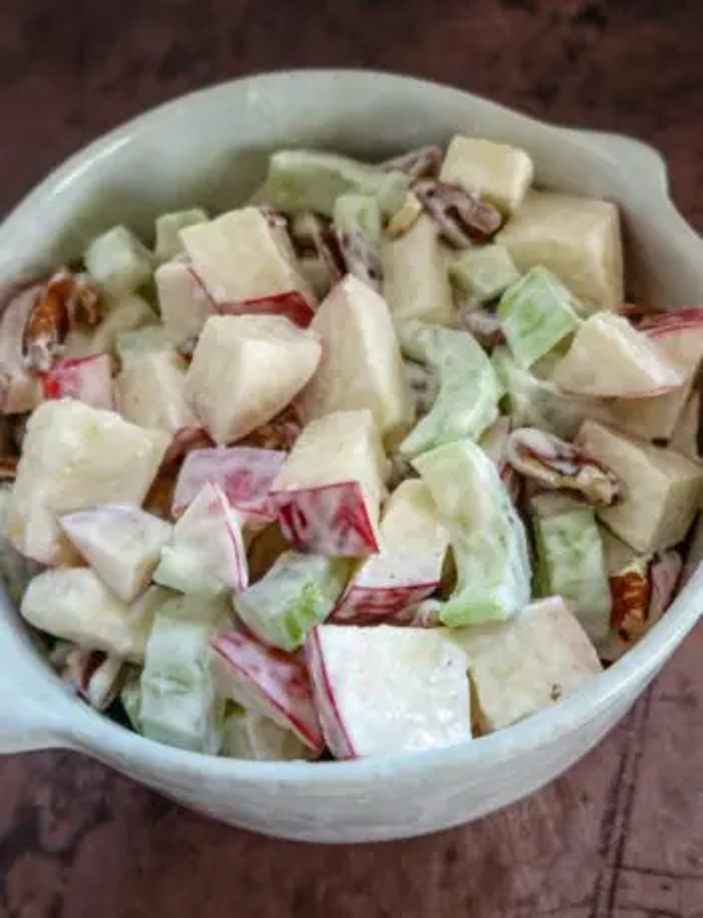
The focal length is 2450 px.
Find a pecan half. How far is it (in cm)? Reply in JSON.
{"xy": [561, 467], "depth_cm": 37.4}
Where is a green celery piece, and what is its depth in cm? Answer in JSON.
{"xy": [479, 535], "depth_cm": 36.5}
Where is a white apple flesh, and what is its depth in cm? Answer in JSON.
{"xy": [388, 690], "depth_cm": 35.2}
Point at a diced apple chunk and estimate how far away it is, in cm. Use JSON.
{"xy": [358, 360], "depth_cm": 38.2}
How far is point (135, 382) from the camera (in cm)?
39.4
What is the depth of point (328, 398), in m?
0.388
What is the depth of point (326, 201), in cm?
41.9
